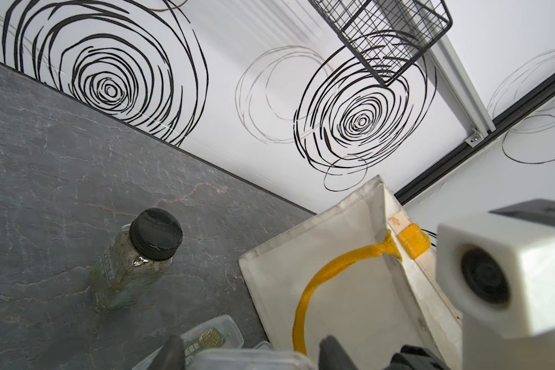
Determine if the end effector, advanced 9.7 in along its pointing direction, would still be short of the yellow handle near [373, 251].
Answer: no
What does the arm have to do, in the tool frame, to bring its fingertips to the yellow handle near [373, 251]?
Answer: right 4.9 in / down 3.9 in / forward 6.7 in
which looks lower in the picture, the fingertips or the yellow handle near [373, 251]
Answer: the fingertips
